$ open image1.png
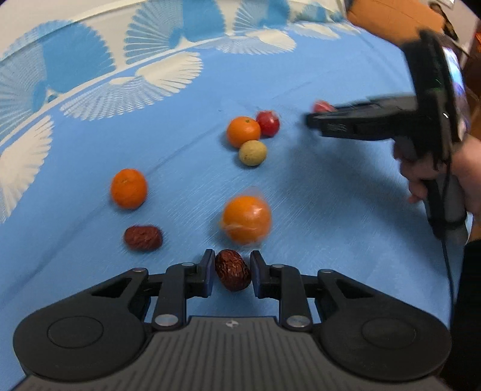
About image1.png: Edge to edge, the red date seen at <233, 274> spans 0.7 in.
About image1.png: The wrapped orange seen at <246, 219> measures 1.4 in across.
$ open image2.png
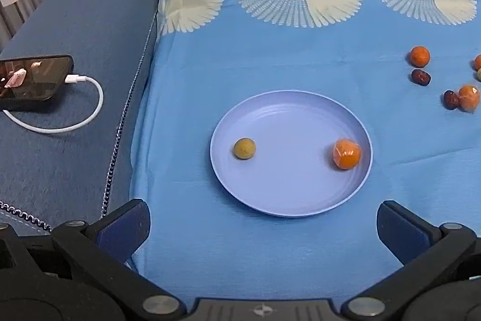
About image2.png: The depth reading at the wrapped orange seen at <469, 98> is 18.5 in.
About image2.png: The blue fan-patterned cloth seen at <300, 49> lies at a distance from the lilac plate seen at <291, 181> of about 10.8 in.
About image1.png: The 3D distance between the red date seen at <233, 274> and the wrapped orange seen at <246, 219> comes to 1.5 in.
